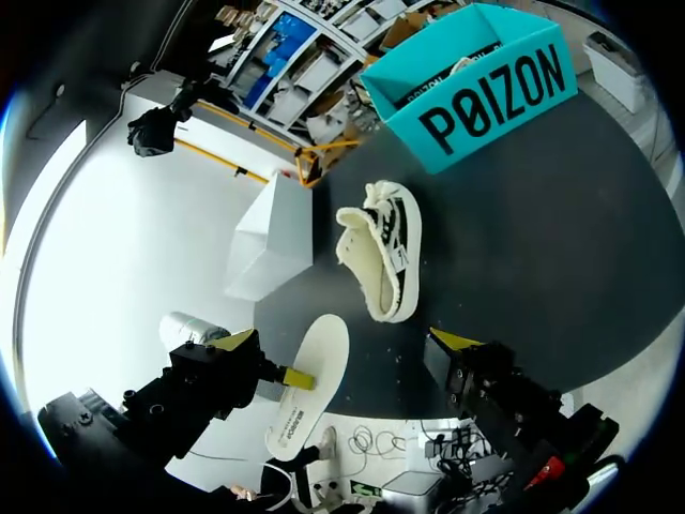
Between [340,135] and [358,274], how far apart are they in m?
2.453

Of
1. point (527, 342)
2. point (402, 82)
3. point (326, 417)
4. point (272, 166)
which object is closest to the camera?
point (527, 342)

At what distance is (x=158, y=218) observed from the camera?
130.0 cm

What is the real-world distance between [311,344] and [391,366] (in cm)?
13.8

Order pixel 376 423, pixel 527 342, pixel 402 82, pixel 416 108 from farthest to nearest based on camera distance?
pixel 376 423
pixel 402 82
pixel 416 108
pixel 527 342

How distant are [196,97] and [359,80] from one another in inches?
57.30

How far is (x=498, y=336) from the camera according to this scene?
232 mm

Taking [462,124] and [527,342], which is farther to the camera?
[462,124]

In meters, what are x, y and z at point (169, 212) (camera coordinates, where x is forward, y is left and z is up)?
(1.383, 1.386, 0.335)

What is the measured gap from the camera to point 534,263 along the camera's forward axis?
0.721ft

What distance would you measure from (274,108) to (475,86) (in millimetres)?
2278

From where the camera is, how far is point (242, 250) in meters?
0.868

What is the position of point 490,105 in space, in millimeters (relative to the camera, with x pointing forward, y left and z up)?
(240, -230, 234)

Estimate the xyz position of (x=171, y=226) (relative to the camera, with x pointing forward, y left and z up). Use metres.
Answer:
(1.372, 1.335, 0.219)

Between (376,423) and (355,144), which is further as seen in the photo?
(355,144)

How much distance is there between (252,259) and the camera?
34.55 inches

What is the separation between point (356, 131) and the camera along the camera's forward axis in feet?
6.525

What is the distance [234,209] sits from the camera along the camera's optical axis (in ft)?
6.066

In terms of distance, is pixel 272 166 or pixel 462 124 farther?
pixel 272 166

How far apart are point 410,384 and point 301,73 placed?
239.4 centimetres

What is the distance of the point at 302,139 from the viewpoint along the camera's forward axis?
238.7 cm

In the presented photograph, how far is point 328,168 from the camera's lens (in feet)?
7.437

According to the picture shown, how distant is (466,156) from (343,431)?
5.258 ft
